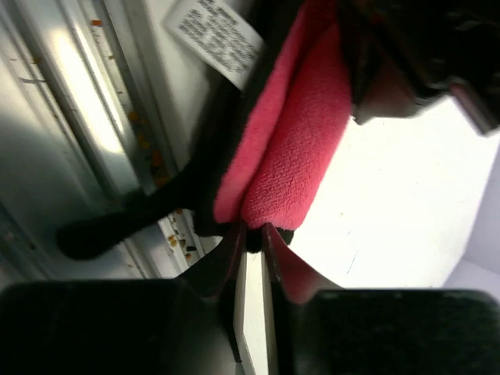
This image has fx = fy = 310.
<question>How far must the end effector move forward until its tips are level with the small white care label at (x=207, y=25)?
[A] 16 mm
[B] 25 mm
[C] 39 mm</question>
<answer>[C]</answer>
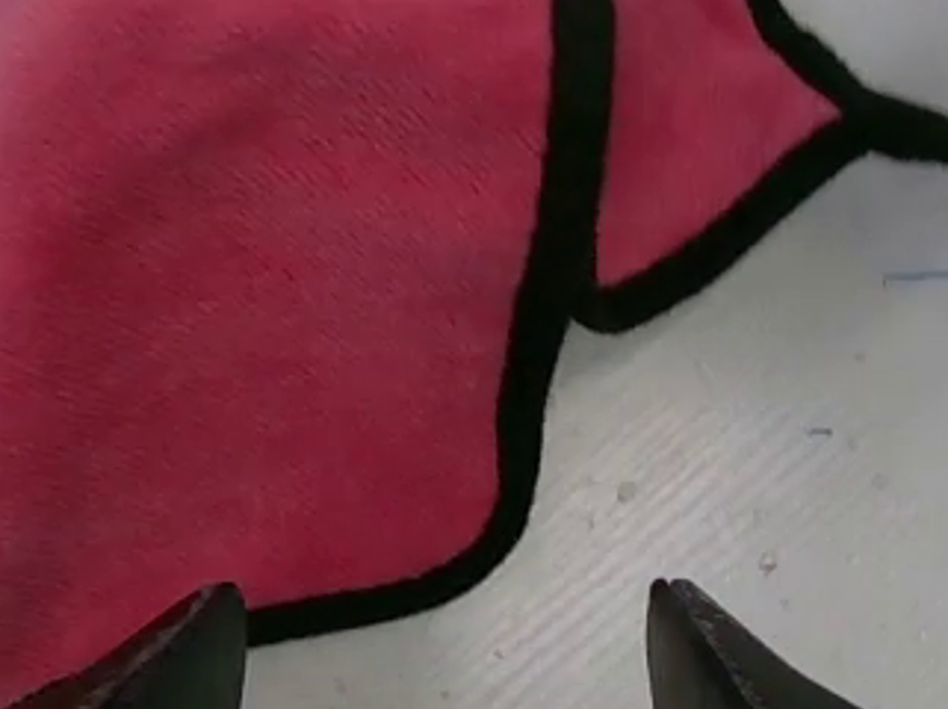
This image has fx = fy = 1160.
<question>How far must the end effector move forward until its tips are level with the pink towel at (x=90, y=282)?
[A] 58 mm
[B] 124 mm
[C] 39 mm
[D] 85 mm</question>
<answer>[A]</answer>
